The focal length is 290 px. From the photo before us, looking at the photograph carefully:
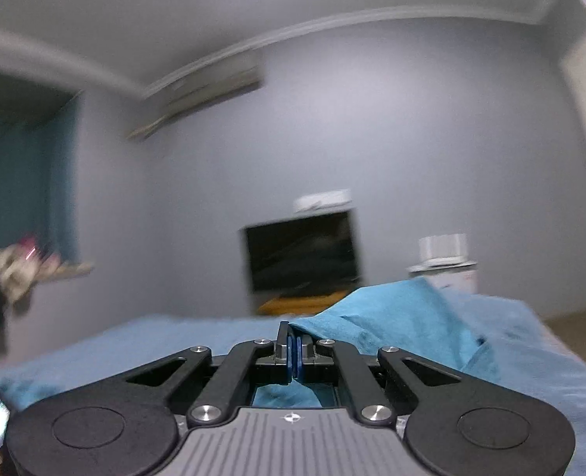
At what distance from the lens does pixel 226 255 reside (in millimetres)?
2187

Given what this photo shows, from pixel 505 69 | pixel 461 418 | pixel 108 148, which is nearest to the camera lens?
pixel 461 418

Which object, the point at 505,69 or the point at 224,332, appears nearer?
the point at 224,332

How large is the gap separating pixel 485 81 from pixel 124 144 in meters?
3.15

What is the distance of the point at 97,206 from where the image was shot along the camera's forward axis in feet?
6.64

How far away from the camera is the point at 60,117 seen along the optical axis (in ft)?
5.83

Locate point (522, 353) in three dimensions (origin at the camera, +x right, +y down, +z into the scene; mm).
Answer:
(383, 182, 339)

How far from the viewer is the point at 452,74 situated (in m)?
1.68

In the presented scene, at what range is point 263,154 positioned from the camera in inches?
83.24

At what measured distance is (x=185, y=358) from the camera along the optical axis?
8.2 cm

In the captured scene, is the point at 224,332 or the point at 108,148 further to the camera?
the point at 108,148

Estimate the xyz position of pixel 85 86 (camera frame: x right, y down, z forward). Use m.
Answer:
(-1.885, -1.438, 1.876)

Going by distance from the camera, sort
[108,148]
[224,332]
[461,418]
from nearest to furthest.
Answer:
1. [461,418]
2. [224,332]
3. [108,148]

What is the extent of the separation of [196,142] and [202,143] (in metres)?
0.07

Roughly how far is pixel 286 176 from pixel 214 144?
71.2 cm

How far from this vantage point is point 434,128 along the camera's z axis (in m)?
1.73

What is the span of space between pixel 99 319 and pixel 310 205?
184.3cm

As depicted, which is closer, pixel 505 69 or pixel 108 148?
pixel 505 69

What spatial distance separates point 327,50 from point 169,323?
2.21 metres

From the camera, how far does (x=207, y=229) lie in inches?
88.53

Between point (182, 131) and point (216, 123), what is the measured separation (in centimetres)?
36.1

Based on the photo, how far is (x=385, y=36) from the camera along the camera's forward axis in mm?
1821

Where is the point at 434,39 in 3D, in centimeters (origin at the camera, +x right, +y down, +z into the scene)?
(111.3, -160.3, 170.0)
